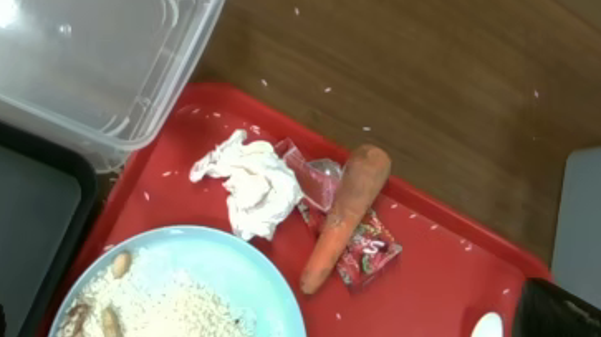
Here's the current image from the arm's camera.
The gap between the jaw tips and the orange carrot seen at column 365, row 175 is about 34.6 cm.
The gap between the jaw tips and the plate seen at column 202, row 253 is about 32.2 cm.
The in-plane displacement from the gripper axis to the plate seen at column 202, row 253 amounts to 4.2 cm left and 20.0 cm down.
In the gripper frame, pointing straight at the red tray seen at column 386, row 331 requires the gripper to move down.
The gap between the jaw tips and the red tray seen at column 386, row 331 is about 39.2 cm.
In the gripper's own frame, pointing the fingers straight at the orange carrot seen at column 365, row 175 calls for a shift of 8.5 cm right and 15.9 cm down.
